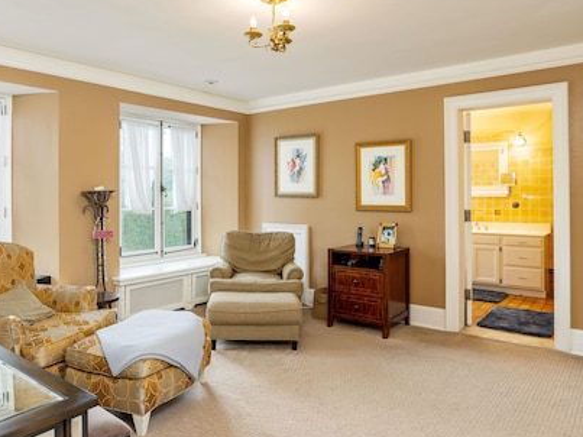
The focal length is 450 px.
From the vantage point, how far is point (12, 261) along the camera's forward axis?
3.33 m

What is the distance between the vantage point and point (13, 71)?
360 centimetres

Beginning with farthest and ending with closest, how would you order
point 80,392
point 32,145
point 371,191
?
point 371,191, point 32,145, point 80,392

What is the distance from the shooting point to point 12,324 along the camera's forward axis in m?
2.67

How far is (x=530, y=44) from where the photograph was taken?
3.78 meters

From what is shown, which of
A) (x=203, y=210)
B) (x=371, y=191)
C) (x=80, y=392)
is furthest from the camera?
(x=203, y=210)

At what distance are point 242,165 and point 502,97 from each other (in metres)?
3.15

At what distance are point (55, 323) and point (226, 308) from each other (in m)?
1.37

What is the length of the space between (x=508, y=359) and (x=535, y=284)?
263cm

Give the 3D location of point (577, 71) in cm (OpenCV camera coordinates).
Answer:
(239, -124, 389)

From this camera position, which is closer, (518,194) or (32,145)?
(32,145)

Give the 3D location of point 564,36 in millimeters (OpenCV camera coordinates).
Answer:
(2137, -1435, 3615)

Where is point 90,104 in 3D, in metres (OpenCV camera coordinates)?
(-1.96, -1.10, 4.17)

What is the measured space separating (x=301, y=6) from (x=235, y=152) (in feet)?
10.3

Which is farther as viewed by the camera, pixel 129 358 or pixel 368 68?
pixel 368 68

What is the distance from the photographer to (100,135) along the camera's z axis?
4.28 metres

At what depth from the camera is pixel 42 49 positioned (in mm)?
3595

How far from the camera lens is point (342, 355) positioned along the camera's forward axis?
3.92 m

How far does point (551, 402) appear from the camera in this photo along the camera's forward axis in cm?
315

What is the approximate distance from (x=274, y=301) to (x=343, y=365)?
77cm

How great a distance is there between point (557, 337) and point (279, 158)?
343cm

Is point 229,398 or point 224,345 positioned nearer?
point 229,398

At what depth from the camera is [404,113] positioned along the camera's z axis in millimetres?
4778
